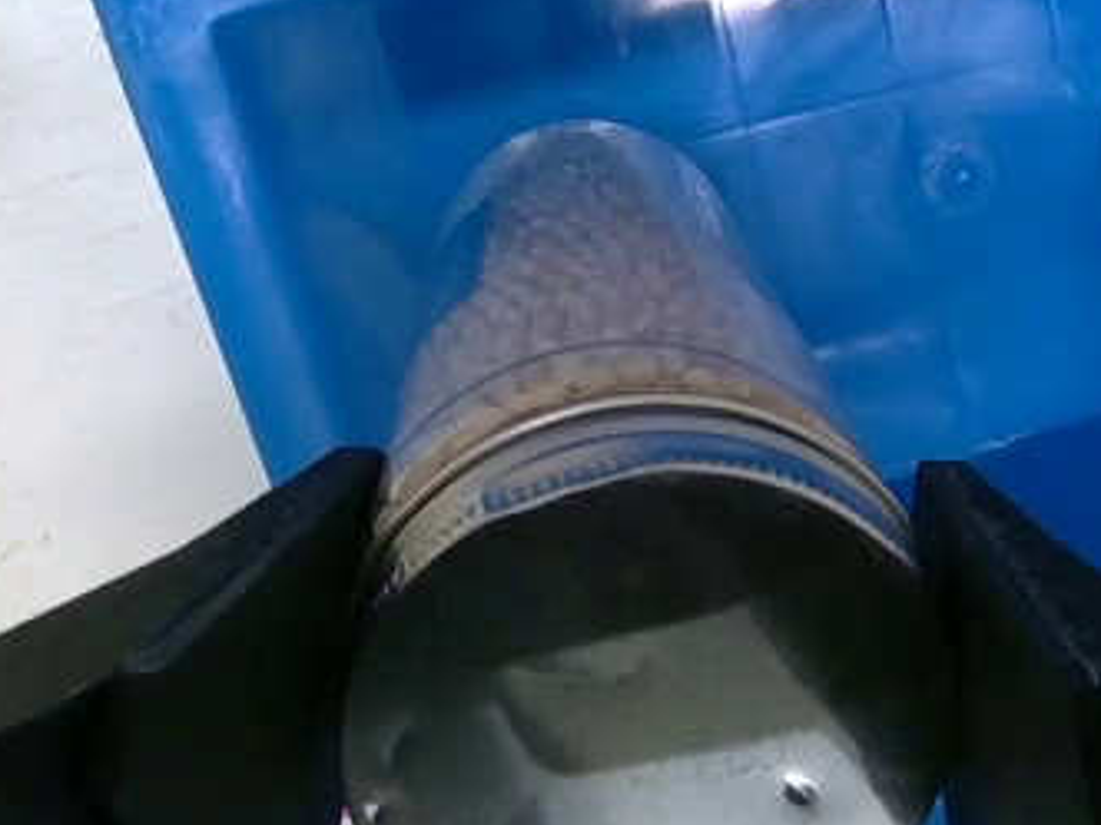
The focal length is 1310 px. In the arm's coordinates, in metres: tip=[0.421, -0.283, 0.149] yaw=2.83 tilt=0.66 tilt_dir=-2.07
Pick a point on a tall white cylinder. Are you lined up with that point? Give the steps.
Tall white cylinder: pixel (628, 793)
Where the gripper would land if it went straight down: (651, 486)
Gap right in the image ≈ -0.006 m
Gap up in the image ≈ -0.011 m
Image right, in the arm's axes = (cos(yaw), sin(yaw)) = (cos(2.83), sin(2.83)) = (-0.952, 0.307)
Image up, in the arm's axes = (-sin(yaw), cos(yaw)) = (-0.307, -0.952)
Move = gap right × image right + gap up × image up = -0.006 × (-0.952, 0.307) + (-0.011) × (-0.307, -0.952) = (0.009, 0.009) m
Target = tip + move = (0.421, -0.283) + (0.009, 0.009) = (0.430, -0.274) m
Length of the move = √(0.009² + 0.009²) = 0.013 m
Lined up (within 0.02 m)? 0.013 < 0.02, so yes
